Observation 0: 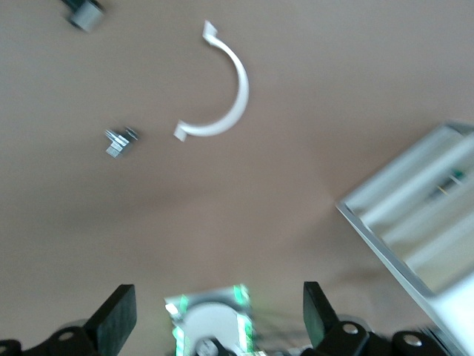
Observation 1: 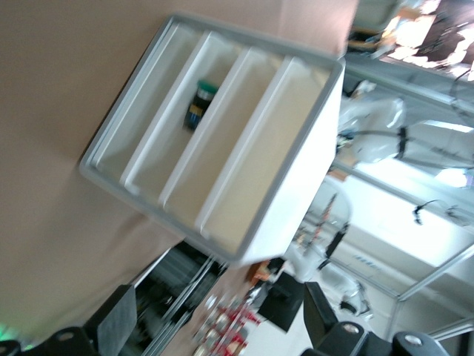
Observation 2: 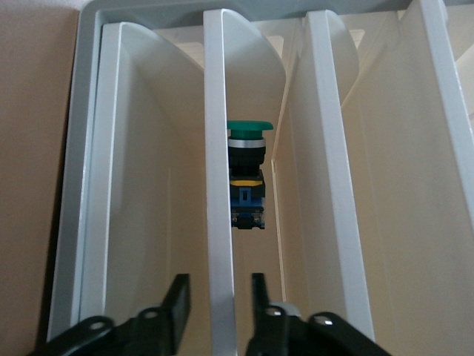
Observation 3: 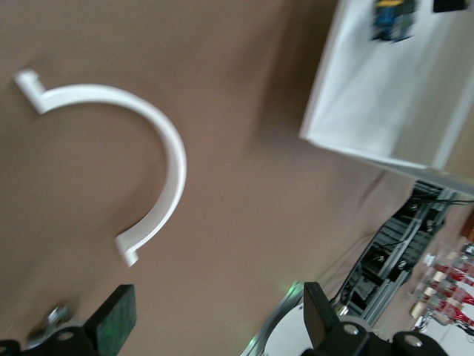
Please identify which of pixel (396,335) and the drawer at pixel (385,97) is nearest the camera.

pixel (396,335)

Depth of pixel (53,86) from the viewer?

about 21.4 centimetres

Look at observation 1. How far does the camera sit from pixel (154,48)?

about 43.4 centimetres

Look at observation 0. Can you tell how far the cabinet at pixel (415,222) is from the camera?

about 46.8 centimetres

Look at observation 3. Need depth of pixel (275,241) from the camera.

about 48.5 centimetres

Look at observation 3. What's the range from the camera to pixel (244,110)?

about 33.5 centimetres

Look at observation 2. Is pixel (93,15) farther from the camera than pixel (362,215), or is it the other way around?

pixel (362,215)

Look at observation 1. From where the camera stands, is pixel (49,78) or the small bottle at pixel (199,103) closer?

pixel (49,78)

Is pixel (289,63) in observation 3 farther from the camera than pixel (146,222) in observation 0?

no

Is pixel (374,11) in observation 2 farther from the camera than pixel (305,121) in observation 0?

no

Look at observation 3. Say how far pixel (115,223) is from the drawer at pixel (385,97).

about 36.5 centimetres

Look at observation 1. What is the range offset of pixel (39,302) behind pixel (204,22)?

about 6.8 centimetres

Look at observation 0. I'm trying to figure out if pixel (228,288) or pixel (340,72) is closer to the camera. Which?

pixel (340,72)

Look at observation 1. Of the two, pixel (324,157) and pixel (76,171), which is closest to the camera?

pixel (76,171)

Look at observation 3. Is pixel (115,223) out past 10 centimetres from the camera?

yes

